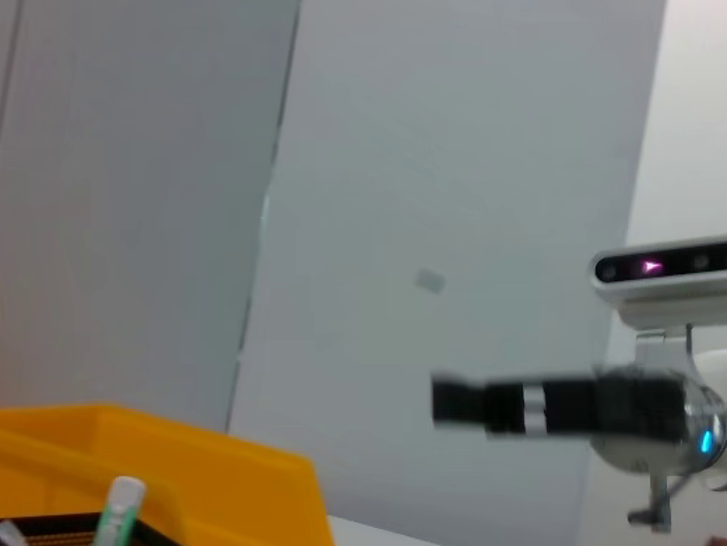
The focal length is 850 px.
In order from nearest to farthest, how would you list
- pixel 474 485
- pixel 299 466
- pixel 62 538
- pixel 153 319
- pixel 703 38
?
pixel 62 538
pixel 299 466
pixel 153 319
pixel 474 485
pixel 703 38

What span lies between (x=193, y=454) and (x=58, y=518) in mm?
196

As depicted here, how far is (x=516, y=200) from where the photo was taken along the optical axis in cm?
93.9

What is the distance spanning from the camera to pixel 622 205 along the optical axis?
3.060 feet

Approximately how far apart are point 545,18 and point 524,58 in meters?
0.047

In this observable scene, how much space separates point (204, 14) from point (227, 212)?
0.195m

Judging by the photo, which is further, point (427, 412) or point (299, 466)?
point (427, 412)

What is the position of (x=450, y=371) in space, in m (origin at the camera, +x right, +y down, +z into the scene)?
(0.096, 0.109, 0.934)

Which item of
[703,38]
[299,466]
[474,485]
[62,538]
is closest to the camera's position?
[62,538]

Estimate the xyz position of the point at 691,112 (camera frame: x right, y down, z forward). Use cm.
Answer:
(91.2, -44.5, 242.5)

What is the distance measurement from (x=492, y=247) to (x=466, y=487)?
0.265 m

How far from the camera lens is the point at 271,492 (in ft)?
1.792

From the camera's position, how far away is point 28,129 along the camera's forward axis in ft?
1.986

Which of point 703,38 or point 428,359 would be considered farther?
point 703,38

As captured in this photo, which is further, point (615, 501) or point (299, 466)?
point (615, 501)

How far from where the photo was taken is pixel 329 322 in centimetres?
94.8

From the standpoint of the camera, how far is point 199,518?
1.864ft

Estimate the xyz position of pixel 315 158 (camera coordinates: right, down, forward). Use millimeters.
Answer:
(-54, -128, 958)

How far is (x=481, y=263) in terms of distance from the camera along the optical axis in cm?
93.9

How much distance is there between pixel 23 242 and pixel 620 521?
7.319ft

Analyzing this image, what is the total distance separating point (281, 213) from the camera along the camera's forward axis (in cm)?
95.7

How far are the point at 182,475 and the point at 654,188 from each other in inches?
82.99

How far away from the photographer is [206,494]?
1.864 feet
